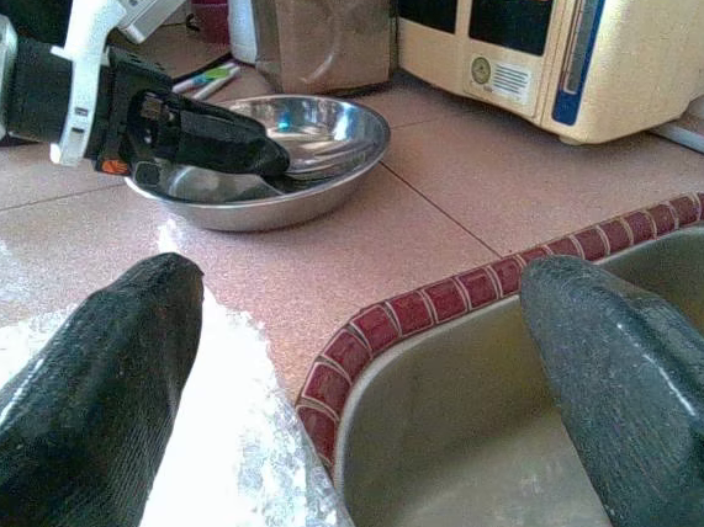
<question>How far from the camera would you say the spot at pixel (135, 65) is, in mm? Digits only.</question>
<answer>236</answer>
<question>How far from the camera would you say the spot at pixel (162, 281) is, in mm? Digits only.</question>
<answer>82</answer>
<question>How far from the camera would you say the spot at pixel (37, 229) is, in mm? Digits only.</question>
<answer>288</answer>
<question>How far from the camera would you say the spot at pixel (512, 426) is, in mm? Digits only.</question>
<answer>318</answer>
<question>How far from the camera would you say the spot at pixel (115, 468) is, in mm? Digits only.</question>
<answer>61</answer>
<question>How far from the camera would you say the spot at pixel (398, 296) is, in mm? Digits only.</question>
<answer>235</answer>
